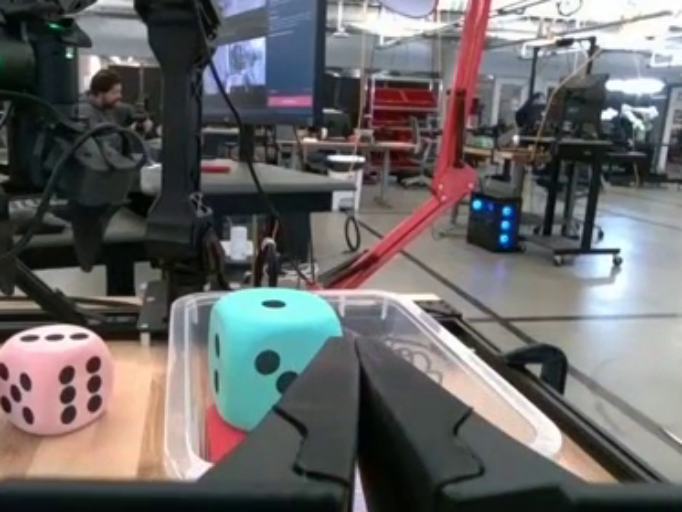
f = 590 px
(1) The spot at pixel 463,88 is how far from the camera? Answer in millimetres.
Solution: 678 millimetres
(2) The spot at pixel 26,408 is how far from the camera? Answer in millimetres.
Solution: 502 millimetres
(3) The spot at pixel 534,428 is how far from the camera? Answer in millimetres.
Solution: 297 millimetres
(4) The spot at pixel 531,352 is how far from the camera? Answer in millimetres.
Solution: 704 millimetres
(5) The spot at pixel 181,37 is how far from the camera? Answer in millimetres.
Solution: 659 millimetres
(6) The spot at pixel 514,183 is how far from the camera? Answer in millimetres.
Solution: 5024 millimetres
